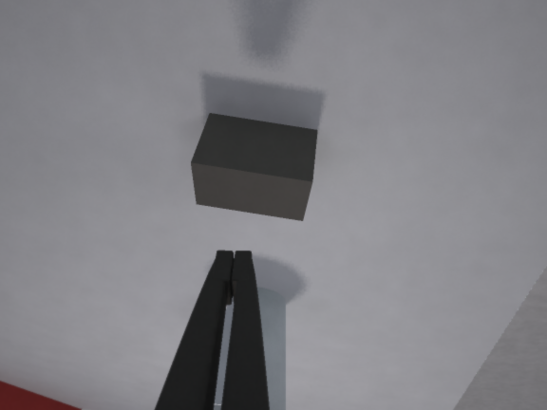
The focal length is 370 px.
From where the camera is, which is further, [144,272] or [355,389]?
[355,389]

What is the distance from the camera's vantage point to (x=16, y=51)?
0.175 m

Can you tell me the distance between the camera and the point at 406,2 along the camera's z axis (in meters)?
0.135

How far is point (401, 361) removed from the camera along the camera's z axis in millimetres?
440

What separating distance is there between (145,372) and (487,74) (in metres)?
0.697

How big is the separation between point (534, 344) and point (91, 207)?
96.82 inches

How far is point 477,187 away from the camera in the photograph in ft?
0.663

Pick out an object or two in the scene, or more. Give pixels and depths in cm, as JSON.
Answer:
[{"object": "block", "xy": [254, 166], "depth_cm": 16.8}]

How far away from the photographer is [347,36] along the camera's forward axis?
14.8 centimetres

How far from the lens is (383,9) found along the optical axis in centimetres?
13.9

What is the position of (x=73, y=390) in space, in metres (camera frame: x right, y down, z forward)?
(-0.495, 0.460, 0.928)

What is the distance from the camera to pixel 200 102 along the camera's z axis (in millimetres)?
183

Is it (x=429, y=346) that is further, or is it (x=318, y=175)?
(x=429, y=346)

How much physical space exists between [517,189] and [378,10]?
0.417 feet

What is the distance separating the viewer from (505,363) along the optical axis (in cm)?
229.2

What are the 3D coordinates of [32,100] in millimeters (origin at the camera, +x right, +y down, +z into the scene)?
(-125, -54, 197)

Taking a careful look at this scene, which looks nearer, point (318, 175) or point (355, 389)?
point (318, 175)

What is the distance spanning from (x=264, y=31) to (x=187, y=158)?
0.090m
